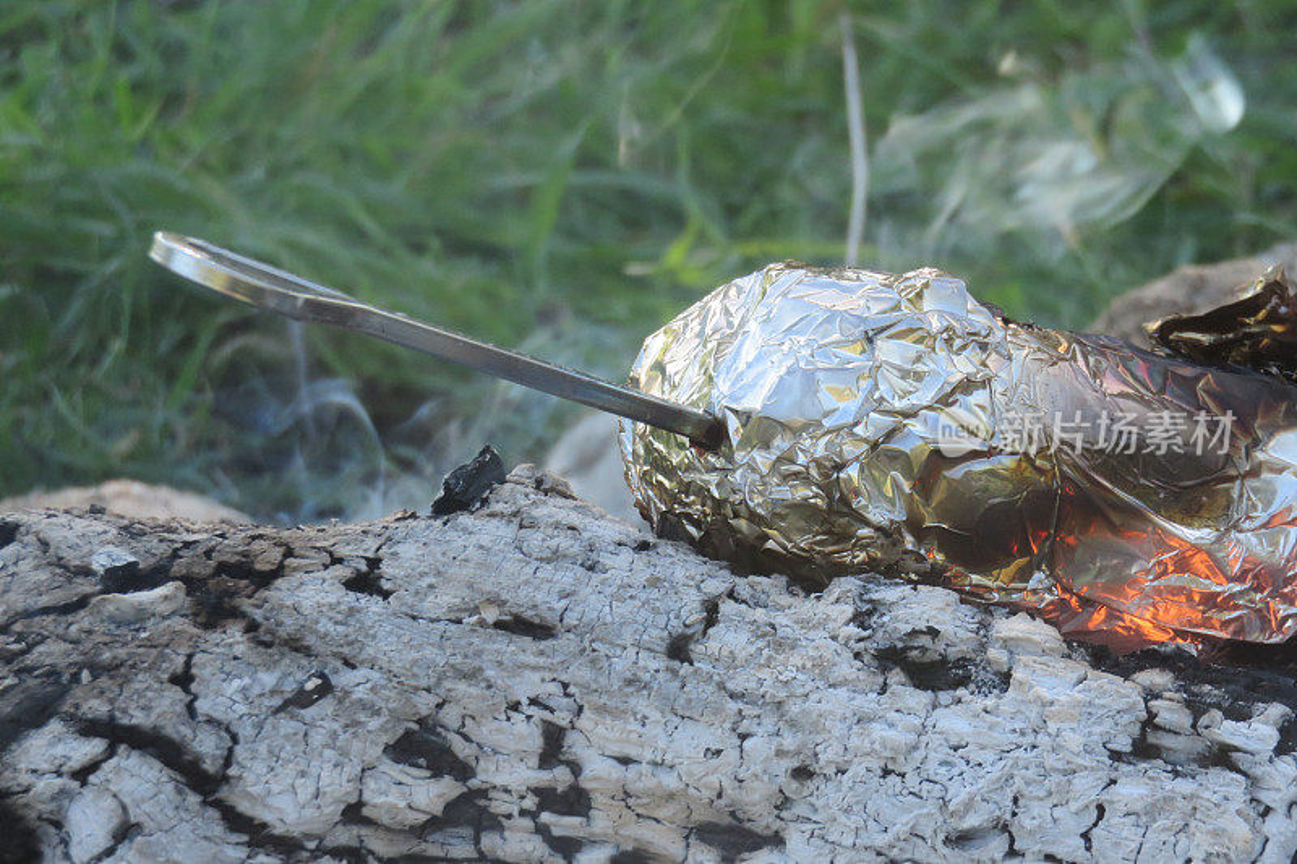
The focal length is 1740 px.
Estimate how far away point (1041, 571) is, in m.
0.461
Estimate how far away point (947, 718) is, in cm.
43.5
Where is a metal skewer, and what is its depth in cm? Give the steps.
Location: (417, 334)
Edges: (149, 252), (719, 436)
Size in the image = sqrt((719 - 149)^2 + (436 - 252)^2) = 599 px
Real size: about 15.0 cm
Distance = focal length * real size / size in the image = 1740 * 15.0 / 599 = 43.6 cm
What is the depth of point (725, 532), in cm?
47.9
